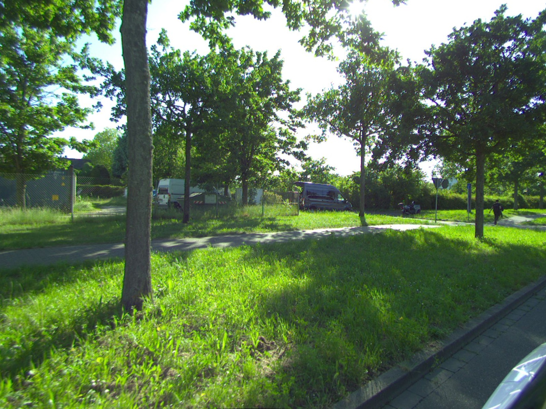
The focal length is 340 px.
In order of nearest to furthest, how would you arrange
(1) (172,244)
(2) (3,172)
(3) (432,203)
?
1. (1) (172,244)
2. (2) (3,172)
3. (3) (432,203)

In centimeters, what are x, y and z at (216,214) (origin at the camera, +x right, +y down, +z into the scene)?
(-297, 51, 1757)

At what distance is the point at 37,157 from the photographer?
13.2 m

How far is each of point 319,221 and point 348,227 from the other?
1.96 meters

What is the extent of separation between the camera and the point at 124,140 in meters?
61.5

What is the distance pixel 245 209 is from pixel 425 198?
34.3 m

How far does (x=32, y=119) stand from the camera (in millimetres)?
11869

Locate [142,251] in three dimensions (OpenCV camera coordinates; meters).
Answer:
(-2.85, 0.98, 7.23)

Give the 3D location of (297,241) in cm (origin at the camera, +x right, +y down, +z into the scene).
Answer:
(65, 96, 924)

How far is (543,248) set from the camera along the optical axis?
9.82 meters

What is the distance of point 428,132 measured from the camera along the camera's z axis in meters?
12.8

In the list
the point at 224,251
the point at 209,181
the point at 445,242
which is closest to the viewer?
the point at 224,251

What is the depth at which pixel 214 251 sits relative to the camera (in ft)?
22.6

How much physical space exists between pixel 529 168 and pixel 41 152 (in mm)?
50305

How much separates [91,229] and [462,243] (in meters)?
11.3

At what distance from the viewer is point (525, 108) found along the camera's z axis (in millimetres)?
10366

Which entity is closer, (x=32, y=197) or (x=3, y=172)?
(x=3, y=172)

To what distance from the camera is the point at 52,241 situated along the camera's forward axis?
7.93 m

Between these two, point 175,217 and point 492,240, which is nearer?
point 492,240

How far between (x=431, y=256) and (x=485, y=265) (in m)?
1.19

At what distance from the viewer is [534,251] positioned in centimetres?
915

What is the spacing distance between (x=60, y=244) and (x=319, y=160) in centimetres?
4268
